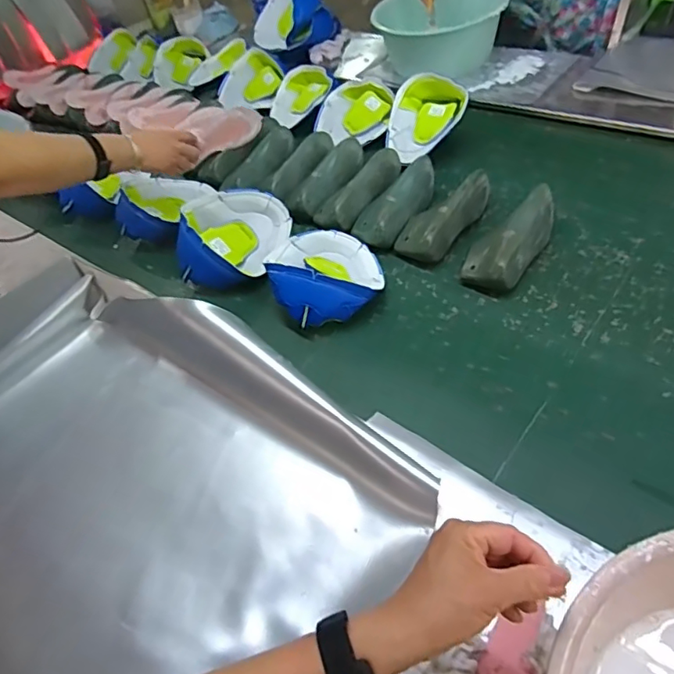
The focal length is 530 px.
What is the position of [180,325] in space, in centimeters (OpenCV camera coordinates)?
(-22.0, -1.6, 74.6)

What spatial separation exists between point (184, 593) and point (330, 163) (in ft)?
2.591

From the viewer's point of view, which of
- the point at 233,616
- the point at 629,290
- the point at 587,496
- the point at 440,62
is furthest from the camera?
the point at 440,62

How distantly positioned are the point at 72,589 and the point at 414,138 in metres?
0.985

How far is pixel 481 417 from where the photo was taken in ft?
2.241

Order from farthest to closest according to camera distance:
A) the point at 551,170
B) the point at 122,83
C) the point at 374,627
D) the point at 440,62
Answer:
the point at 122,83 → the point at 440,62 → the point at 551,170 → the point at 374,627

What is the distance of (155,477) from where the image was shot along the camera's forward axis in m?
0.665

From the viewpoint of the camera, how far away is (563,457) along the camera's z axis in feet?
2.059

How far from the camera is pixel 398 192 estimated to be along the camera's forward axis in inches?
37.33

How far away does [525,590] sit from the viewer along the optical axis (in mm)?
361

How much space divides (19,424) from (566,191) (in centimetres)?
96.6

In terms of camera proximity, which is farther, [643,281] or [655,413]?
[643,281]

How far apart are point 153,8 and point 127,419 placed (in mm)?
1823

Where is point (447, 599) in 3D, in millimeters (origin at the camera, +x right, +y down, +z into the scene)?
(73, 173, 351)

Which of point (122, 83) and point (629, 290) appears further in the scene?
point (122, 83)

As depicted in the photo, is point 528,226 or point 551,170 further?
point 551,170

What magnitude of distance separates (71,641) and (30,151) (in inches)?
26.38

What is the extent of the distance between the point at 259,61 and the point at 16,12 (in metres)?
0.908

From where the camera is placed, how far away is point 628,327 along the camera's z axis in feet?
2.431

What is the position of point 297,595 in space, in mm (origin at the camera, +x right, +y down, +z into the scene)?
(-40, 264, 543)

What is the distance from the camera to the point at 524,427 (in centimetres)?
66.2

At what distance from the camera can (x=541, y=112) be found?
1.134 metres

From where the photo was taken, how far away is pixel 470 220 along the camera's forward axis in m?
0.934
